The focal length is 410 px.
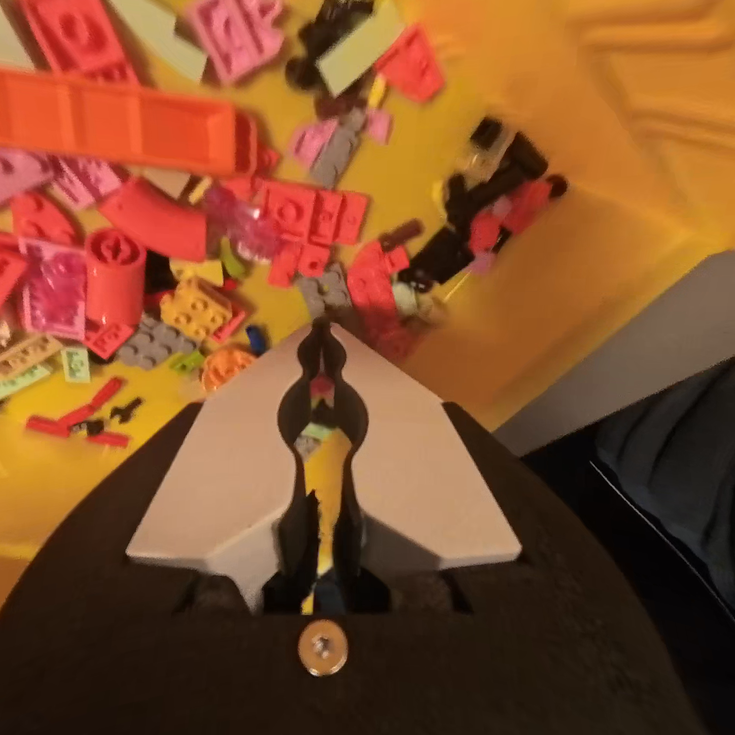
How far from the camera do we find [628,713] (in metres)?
0.05

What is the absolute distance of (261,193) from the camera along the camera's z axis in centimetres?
11.6

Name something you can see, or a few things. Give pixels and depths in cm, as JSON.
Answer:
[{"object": "small grey plate", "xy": [325, 292], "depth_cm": 14.6}, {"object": "yellow-orange brick", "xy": [194, 306], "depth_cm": 12.6}, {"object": "yellow bin", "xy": [578, 93], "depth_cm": 9.3}]

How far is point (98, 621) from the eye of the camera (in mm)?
52

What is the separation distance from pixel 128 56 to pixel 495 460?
124mm

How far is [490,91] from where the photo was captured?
0.12 metres

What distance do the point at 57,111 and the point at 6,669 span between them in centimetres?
10.6

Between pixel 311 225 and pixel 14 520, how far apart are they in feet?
0.46

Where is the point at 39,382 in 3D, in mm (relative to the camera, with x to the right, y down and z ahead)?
(-123, 6, 139)

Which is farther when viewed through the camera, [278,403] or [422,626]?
[278,403]

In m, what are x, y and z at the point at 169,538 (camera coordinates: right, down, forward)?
(-0.033, 0.028, 0.063)

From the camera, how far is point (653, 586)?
493 millimetres

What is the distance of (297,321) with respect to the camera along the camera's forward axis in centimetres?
15.2

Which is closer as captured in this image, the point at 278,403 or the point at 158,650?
the point at 158,650

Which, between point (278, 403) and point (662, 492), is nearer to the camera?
point (278, 403)

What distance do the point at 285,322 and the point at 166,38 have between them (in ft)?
0.28

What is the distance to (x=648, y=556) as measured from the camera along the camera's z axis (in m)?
0.51

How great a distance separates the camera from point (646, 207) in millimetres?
123
